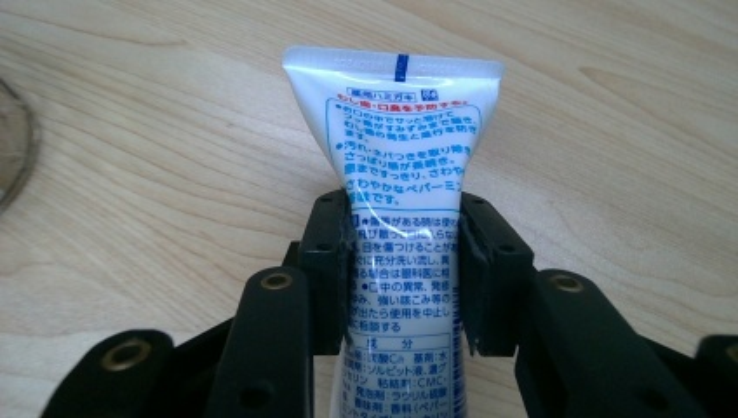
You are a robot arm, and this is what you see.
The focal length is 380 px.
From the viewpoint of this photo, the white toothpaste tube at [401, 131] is 8.9cm away.
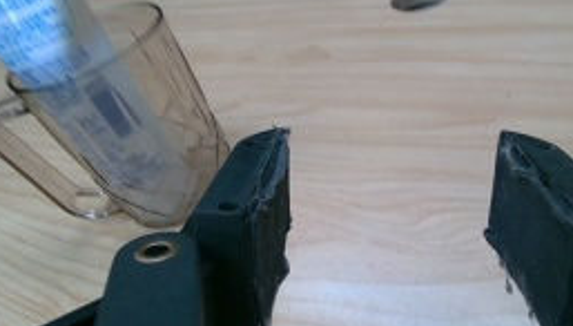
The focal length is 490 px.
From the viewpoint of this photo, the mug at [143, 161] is 24.9cm away.
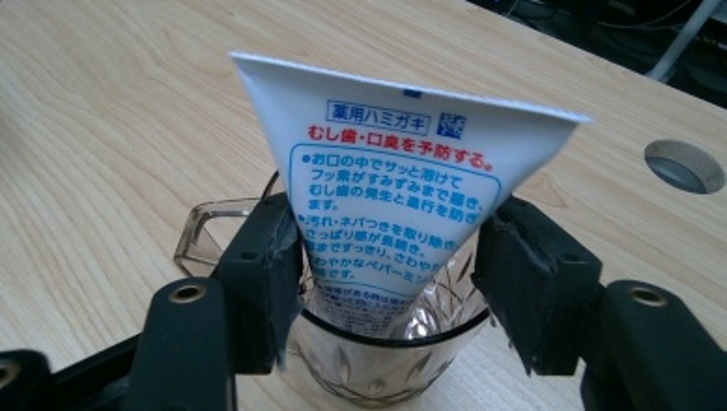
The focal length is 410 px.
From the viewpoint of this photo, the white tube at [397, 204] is 7.4cm away.
